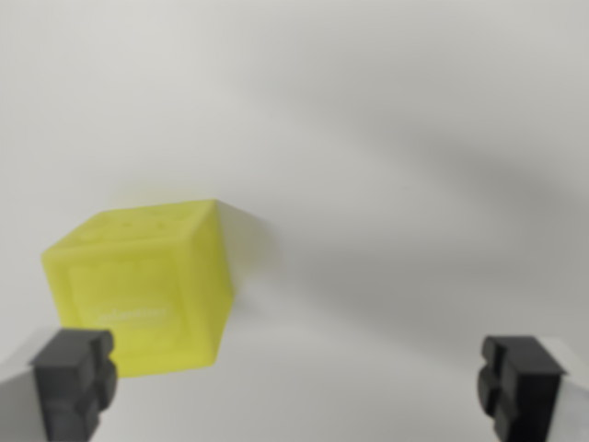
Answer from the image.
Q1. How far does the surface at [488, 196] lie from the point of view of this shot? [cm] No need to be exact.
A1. ~21 cm

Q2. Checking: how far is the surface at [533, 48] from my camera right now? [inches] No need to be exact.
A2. ~8 in

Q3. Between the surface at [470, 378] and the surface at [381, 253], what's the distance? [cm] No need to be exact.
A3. ~8 cm

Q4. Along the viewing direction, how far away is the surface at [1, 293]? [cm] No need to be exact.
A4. ~23 cm

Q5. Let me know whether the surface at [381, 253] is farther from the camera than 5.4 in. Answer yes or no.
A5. yes

